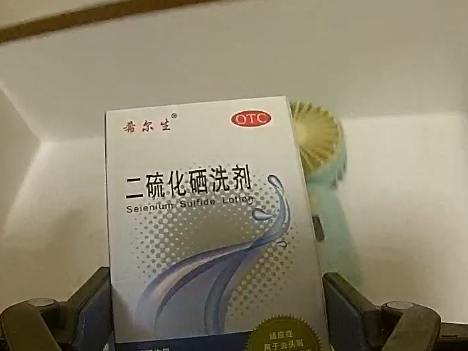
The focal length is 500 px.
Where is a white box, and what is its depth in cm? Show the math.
Position in the image: (215, 273)
Opposite edges: (111, 276), (317, 261)
Span in pixels = √((317 − 111)² + (276 − 261)²) = 207 px
True span ≈ 5.6 cm
Depth = focal length × true span / span in pixels = 500 × 5.6 / 207 = 13.5 cm
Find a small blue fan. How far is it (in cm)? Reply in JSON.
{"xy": [319, 132], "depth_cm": 28.6}
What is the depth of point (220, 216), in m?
0.139
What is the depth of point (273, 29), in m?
0.278
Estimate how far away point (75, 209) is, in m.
0.346
